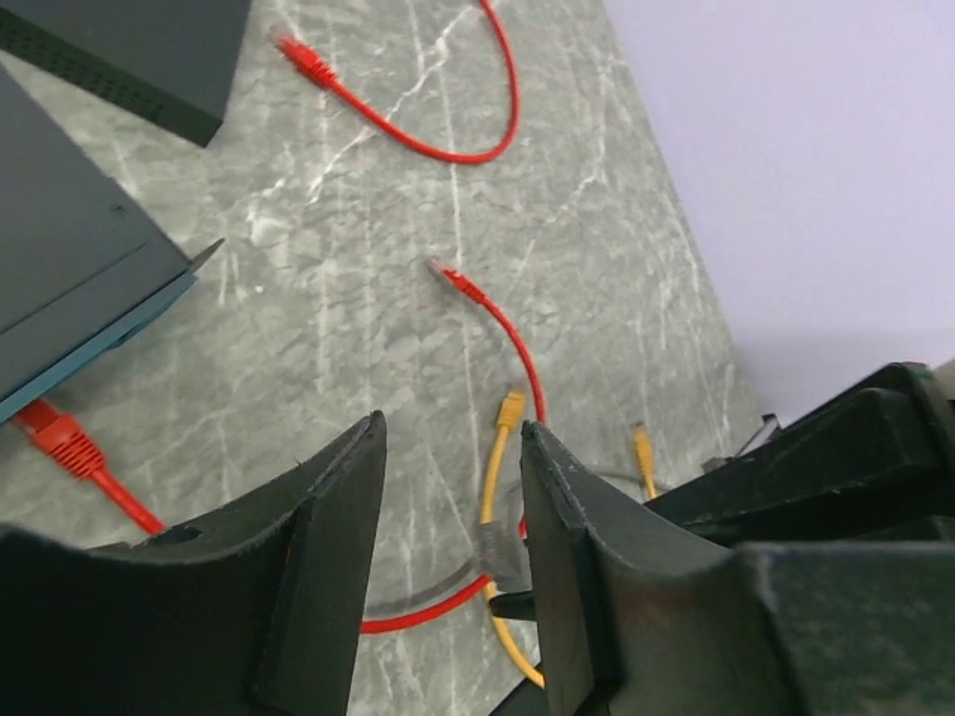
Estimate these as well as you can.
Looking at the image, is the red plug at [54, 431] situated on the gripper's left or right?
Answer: Pretty sure it's left.
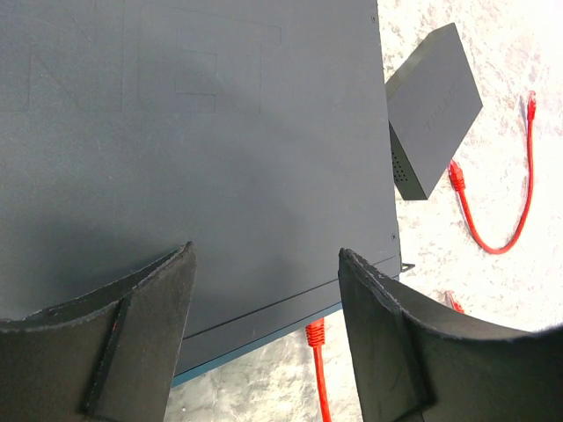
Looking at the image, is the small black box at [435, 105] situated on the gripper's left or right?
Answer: Pretty sure it's right.
